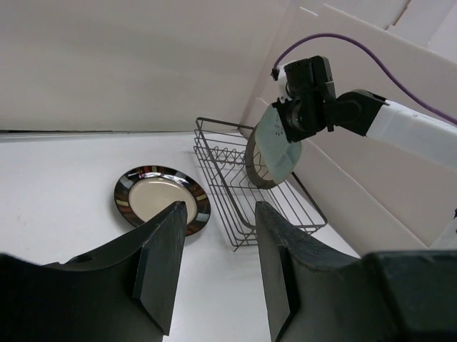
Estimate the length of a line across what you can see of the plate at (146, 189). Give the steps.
Actual span ≈ 21.8 cm
Opposite edges: (114, 190), (209, 206)
Span in pixels = √((209 − 114)² + (206 − 190)²) = 96 px
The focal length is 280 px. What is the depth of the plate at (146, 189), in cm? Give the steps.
Distance = focal length × actual span ÷ span in pixels = 280 × 21.8 ÷ 96 = 63.6 cm
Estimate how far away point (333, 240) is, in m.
0.822
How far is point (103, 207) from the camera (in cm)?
57.6
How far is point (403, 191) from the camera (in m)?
0.753
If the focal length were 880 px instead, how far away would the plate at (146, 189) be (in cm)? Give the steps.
Distance = focal length × actual span ÷ span in pixels = 880 × 21.8 ÷ 96 = 199.8 cm
